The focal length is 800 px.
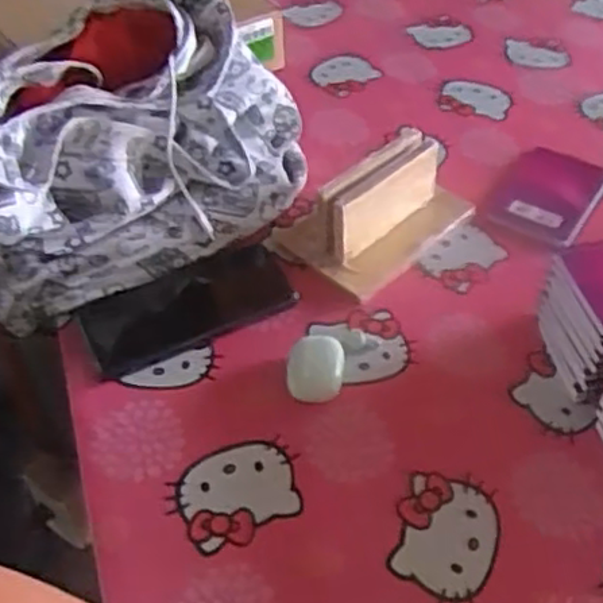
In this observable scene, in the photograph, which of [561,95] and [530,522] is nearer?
[530,522]

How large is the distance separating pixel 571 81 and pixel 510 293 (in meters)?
0.375

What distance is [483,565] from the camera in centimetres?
52.2

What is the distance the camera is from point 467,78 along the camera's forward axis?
91.4cm

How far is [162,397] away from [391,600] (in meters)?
0.231

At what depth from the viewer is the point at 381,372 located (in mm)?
633

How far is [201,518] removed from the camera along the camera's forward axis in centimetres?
55.9

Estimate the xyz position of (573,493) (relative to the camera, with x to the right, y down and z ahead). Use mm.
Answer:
(193, 136, 552)

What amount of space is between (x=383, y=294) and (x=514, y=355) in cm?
12.4

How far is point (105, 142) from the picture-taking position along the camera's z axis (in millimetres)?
668

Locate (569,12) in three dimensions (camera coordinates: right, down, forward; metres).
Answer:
(0.363, -0.391, 1.039)

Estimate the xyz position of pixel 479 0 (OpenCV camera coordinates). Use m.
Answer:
(0.237, -0.401, 1.041)

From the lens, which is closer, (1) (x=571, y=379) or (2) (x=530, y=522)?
(2) (x=530, y=522)

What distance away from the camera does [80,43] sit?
72.7 cm

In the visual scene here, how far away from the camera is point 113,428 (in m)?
0.609

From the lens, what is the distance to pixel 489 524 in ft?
1.780

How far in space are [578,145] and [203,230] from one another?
40.7 centimetres

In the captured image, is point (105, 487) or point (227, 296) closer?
point (105, 487)

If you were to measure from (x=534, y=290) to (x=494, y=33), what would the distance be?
17.76 inches

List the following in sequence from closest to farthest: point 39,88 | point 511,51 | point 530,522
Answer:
point 530,522
point 39,88
point 511,51

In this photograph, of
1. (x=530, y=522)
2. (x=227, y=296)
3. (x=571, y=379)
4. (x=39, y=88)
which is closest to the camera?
(x=530, y=522)

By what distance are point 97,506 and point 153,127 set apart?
30.7cm

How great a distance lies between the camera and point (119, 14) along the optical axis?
0.735 metres
